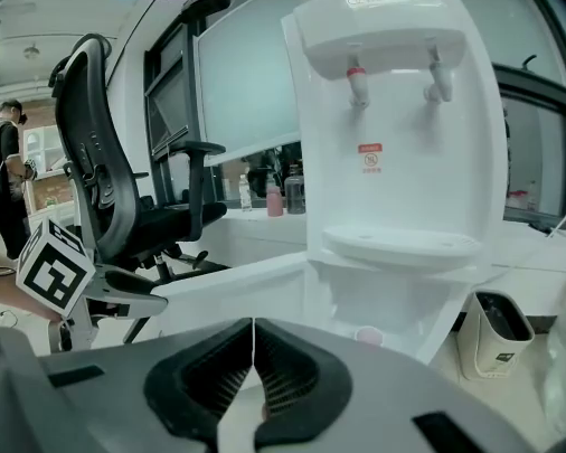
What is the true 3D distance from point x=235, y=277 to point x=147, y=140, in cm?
217.7 cm
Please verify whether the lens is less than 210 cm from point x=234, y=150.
yes
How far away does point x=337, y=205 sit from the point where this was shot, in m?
0.266 m
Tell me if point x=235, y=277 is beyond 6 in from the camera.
yes
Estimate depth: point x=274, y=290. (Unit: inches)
11.1 in
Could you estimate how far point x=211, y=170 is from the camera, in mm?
1253 mm
